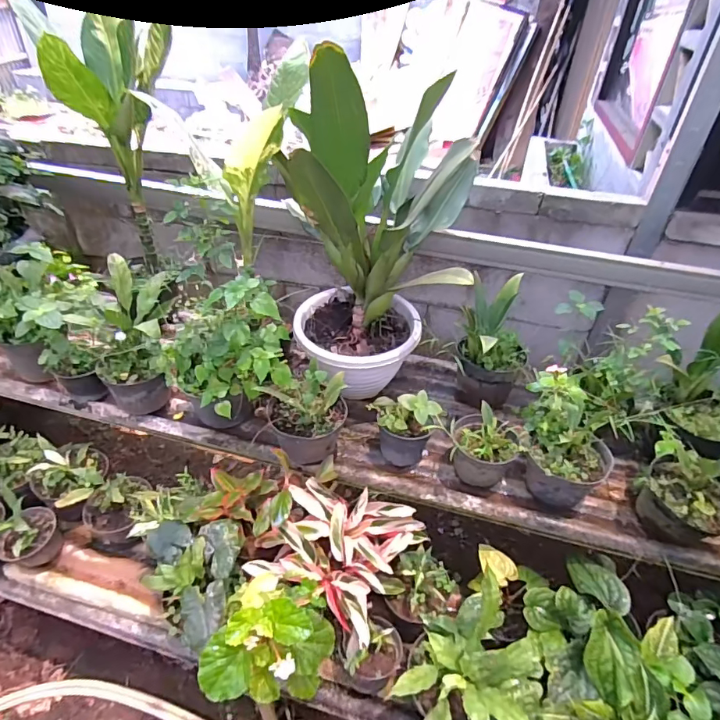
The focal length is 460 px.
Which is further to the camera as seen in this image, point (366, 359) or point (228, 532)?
point (366, 359)

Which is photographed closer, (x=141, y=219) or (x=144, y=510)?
(x=144, y=510)

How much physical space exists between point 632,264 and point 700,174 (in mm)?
402

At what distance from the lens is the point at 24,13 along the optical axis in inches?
42.93

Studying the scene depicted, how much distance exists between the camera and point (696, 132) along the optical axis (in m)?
1.28

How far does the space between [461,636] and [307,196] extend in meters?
0.96

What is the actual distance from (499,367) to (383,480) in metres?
0.42

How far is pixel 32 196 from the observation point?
1.31 metres

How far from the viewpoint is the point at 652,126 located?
157.9cm

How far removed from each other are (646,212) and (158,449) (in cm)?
206.2

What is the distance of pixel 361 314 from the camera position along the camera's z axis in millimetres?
1221

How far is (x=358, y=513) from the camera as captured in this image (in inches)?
43.54

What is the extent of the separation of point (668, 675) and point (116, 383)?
4.248ft

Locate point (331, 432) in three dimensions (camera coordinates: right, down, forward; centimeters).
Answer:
(-6.5, 16.5, 106.1)

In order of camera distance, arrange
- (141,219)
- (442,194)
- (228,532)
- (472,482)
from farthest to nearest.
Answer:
(141,219) → (442,194) → (472,482) → (228,532)

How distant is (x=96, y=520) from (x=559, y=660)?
112.7 centimetres

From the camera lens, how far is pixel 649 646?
92.4 cm

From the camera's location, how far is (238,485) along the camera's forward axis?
1.06m

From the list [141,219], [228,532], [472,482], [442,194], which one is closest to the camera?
[228,532]

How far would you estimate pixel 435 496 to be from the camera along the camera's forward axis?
3.461 feet

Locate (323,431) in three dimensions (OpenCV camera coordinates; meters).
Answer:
(-0.082, 0.162, 1.050)

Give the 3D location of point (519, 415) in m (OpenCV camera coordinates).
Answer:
(0.439, 0.154, 1.273)

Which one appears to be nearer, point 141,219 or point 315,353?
point 315,353
